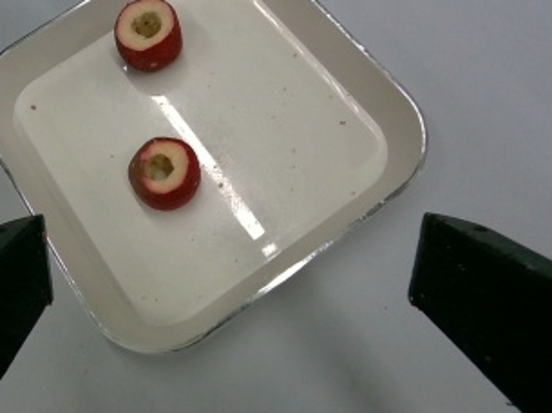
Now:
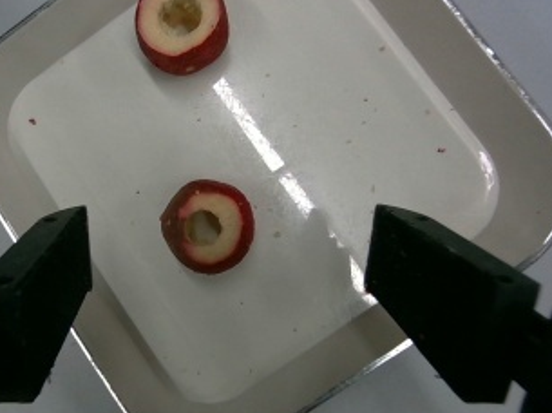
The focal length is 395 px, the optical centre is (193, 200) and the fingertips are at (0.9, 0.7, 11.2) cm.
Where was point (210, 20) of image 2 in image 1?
[167, 27]
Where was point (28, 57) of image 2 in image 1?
[34, 60]
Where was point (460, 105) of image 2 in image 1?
[354, 92]
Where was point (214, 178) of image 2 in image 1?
[169, 136]
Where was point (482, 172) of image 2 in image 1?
[373, 138]
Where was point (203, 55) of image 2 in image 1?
[163, 52]
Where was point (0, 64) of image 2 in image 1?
[13, 63]
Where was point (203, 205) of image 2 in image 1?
[159, 150]
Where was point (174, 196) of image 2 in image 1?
[138, 149]
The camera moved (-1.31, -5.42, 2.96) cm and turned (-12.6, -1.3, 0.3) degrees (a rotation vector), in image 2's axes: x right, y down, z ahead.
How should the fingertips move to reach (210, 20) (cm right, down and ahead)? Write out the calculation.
In image 1: (167, 27)
Lens distortion: small
With the camera's turn undone = (167, 27) rotated by (12.6, 1.3, -0.3) degrees = (172, -89)
Shift in y = -89 - 20 = -109 px
Pixels from centre = -89 - 200 = -289 px
Depth = (focal length * move down - pixels from centre * move ahead) / shift = (395 * (-5.42) - (-289) * 2.96) / (-109) = (-2140.9 - (-855.44)) / (-109) = -1285.46 / (-109) = 11.8 cm
Right of the camera = (x - centre x) * depth / focal length = (210 - 193) * 11.8 / 395 = 0.5 cm
Down from the camera = (y - centre y) * depth / focal length = (20 - 200) * 11.8 / 395 = -5.4 cm
Offset = (right, down, depth) - fingertips = (0.5, -5.4, 11.8) - (0.9, 0.7, 11.2) = (-0.4, -6.1, 0.6) cm
Between the fingers? no
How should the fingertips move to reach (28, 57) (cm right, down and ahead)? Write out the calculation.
In image 1: (34, 60)
Lens distortion: small
With the camera's turn undone = (34, 60) rotated by (12.6, 1.3, -0.3) degrees = (26, -45)
Shift in y = -45 - 57 = -102 px
Pixels from centre = -45 - 200 = -245 px
Depth = (focal length * move down - pixels from centre * move ahead) / shift = (395 * (-5.42) - (-245) * 2.96) / (-102) = (-2140.9 - (-725.2)) / (-102) = -1415.7 / (-102) = 13.9 cm
Right of the camera = (x - centre x) * depth / focal length = (28 - 193) * 13.9 / 395 = -5.8 cm
Down from the camera = (y - centre y) * depth / focal length = (57 - 200) * 13.9 / 395 = -5.0 cm
Offset = (right, down, depth) - fingertips = (-5.8, -5.0, 13.9) - (0.9, 0.7, 11.2) = (-6.7, -5.7, 2.7) cm
Between the fingers? no
